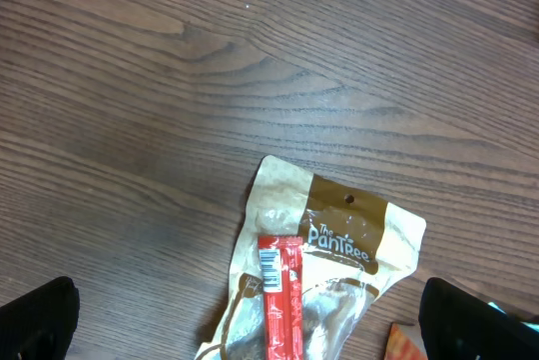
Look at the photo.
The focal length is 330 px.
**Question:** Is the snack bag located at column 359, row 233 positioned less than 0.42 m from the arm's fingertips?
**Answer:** yes

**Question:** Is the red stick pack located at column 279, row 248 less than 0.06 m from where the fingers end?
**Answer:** no

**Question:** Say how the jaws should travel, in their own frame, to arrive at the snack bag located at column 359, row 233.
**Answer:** 0.092 m right, 0.078 m down and 0.142 m forward

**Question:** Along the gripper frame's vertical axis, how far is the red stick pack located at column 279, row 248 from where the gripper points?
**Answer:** 0.080 m down

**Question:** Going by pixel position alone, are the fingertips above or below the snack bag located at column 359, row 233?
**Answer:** below

